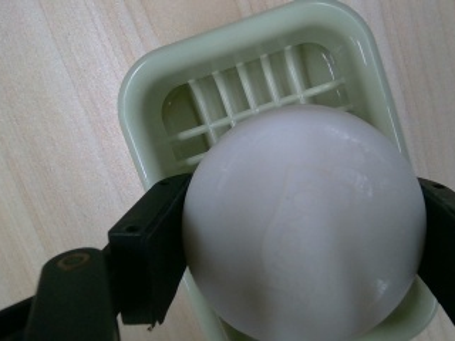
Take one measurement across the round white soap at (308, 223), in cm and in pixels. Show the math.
Physical span ≈ 6.0 cm
Edge pixels: (184, 223), (424, 223)
Apparent span = 424 - 184 = 240 px
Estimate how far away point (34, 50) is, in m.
0.12
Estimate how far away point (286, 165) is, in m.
0.07
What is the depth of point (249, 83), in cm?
10.9
